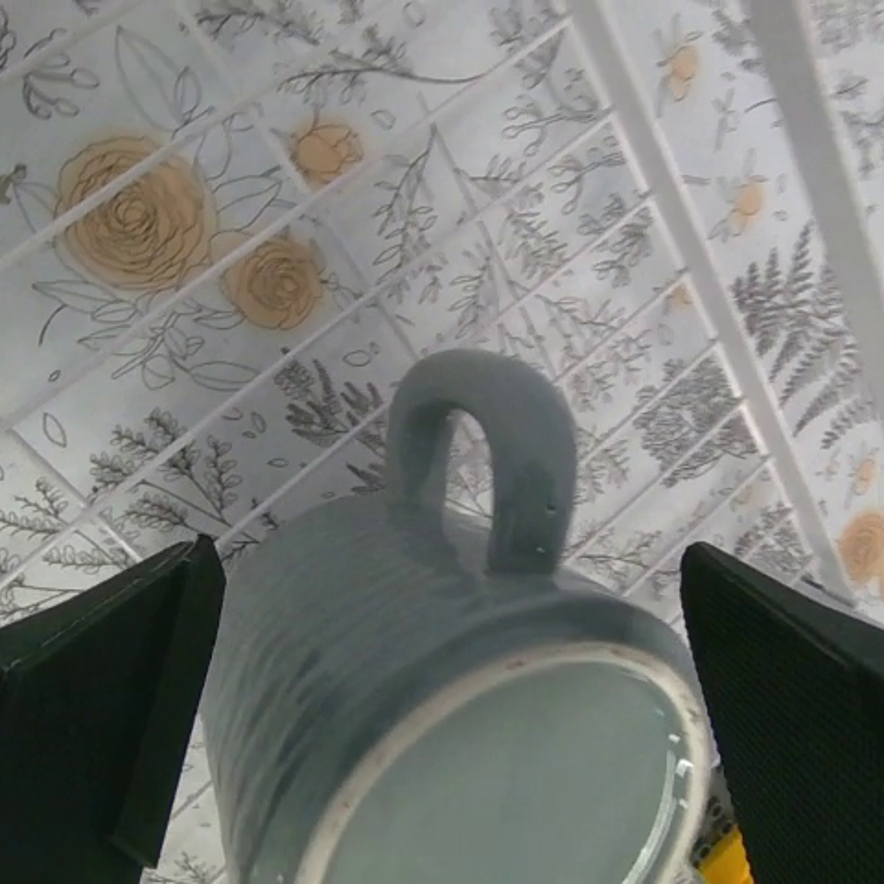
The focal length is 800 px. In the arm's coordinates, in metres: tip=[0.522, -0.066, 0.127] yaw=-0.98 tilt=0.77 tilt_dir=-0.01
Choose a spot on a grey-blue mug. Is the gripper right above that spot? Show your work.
Grey-blue mug: pixel (446, 700)
Spot straight below the gripper: (278, 429)
Offset right in the image ≈ -0.011 m (as if seen from straight overhead; perspective puts the point's pixel right of the landing spot)
Offset up in the image ≈ -0.017 m
Image right, in the arm's axes = (cos(yaw), sin(yaw)) = (cos(-0.98), sin(-0.98)) = (0.557, -0.830)
Image up, in the arm's axes = (-sin(yaw), cos(yaw)) = (0.830, 0.557)
Move = offset right * image right + offset up * image up = -0.011 * (0.557, -0.830) + (-0.017) * (0.830, 0.557) = (-0.020, 0.000) m
New position = tip + move = (0.522, -0.066) + (-0.020, 0.000) = (0.502, -0.066) m
Length of the move = sqrt((-0.020)^2 + 0.000^2) = 0.02000 m
Lined up (within 0.02 m)? 0.02000 >= 0.02, so no
